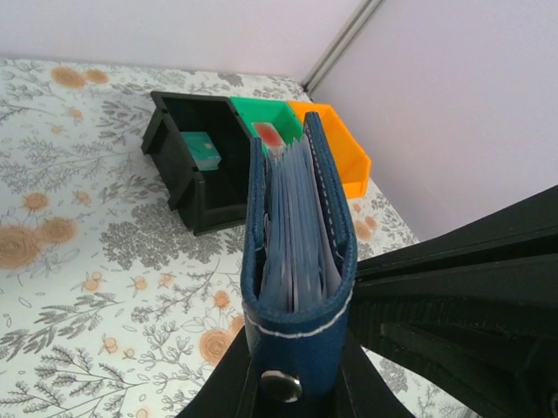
I want the one farther from the camera, the spot at pixel (528, 136) or the spot at pixel (15, 204). Farther: the spot at pixel (528, 136)
how about the spot at pixel (54, 291), is it farther than 60 cm from the camera
Return a boolean. False
How far away from the viewer does the spot at pixel (276, 215) sit in cm? The depth is 7.4 cm.
What depth would a depth sensor at the camera report for the spot at pixel (370, 316) in cm? Looks like 10.7 cm.
